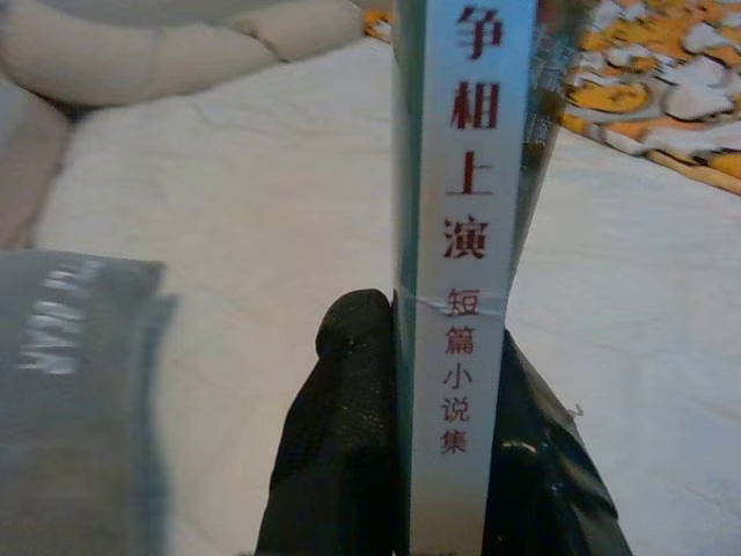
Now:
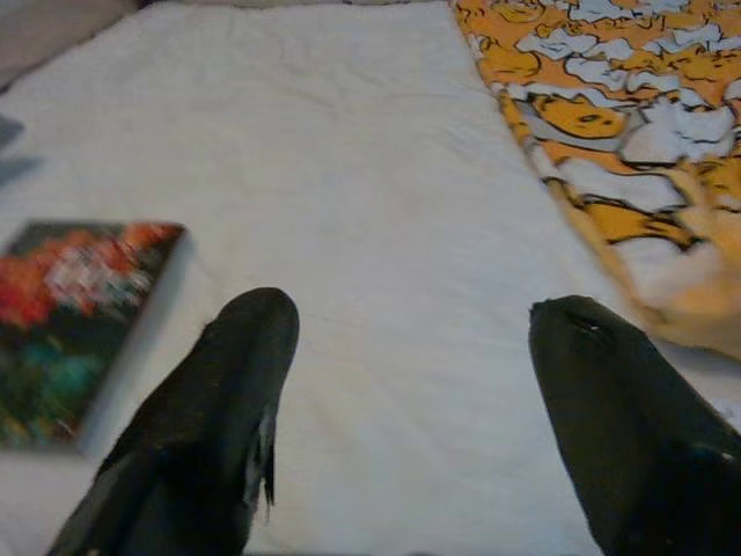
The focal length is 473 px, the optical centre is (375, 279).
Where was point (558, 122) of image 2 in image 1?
[598, 106]
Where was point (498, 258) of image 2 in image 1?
[680, 228]
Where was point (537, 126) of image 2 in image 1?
[587, 114]
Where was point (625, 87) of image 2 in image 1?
[610, 63]
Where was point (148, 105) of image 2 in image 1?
[211, 211]
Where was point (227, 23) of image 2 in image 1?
[194, 111]
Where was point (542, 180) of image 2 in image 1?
[636, 155]
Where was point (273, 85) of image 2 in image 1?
[311, 152]
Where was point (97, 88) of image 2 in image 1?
[134, 212]
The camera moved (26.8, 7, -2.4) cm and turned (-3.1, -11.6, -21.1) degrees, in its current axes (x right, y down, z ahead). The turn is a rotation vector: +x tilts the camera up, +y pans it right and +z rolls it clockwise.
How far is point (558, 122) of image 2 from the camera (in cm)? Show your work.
Match in image 1: (598, 106)
Lens distortion: small
Without the rotation = (598, 106) rotated by (3.1, 11.6, 21.1) degrees = (797, 177)
Parallax in x = 797 - 558 = 239 px
Pixels from centre = 797 - 375 = 422 px
Depth = (focal length * move right - pixels from centre * move ahead) / parallax = (473 * 26.8 - 422 * (-2.4)) / 239 = (12676.4 - (-1012.8)) / 239 = 13689.2 / 239 = 57.3 cm
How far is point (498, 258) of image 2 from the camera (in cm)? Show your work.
Match in image 1: (680, 228)
Lens distortion: small
Without the rotation = (680, 228) rotated by (3.1, 11.6, 21.1) degrees = (839, 345)
Parallax in x = 839 - 498 = 341 px
Pixels from centre = 839 - 375 = 464 px
Depth = (focal length * move right - pixels from centre * move ahead) / parallax = (473 * 26.8 - 464 * (-2.4)) / 341 = (12676.4 - (-1113.6)) / 341 = 13790 / 341 = 40.4 cm
